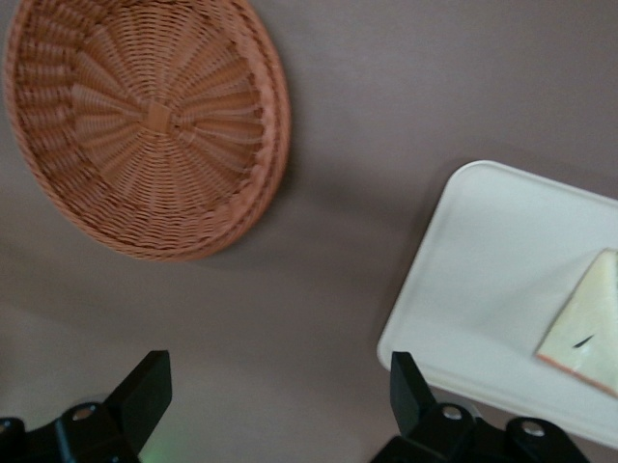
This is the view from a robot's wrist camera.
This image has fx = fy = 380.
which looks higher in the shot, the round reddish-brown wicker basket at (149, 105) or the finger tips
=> the round reddish-brown wicker basket at (149, 105)
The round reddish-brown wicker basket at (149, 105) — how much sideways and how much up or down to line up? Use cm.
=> left by 15.9; up by 15.0
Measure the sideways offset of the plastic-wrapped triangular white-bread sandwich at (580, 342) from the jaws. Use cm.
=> right by 31.0
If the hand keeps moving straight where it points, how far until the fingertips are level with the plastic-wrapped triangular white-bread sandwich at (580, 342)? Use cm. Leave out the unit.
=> 23.1
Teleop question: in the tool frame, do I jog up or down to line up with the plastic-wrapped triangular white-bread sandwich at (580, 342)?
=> down
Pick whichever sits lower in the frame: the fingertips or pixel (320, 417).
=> pixel (320, 417)
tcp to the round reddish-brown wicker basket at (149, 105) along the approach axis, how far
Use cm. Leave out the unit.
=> 26.1
